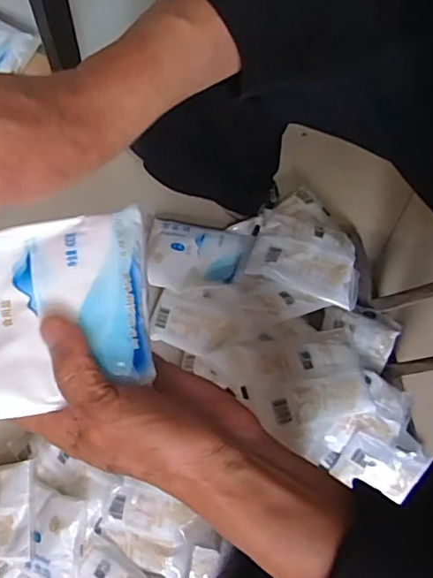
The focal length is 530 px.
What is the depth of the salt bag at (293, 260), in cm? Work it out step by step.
Endpoints: (253, 243), (357, 281)
Real span: about 15.6 cm
Span in the image = sqrt((357 - 253)^2 + (281 - 243)^2) = 111 px
Depth = focal length * real span / span in the image = 530 * 15.6 / 111 = 74.5 cm
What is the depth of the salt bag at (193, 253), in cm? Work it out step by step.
Endpoints: (147, 251), (250, 251)
Real span: about 14.7 cm
Span in the image = 250 - 147 = 103 px
Depth = focal length * real span / span in the image = 530 * 14.7 / 103 = 75.6 cm
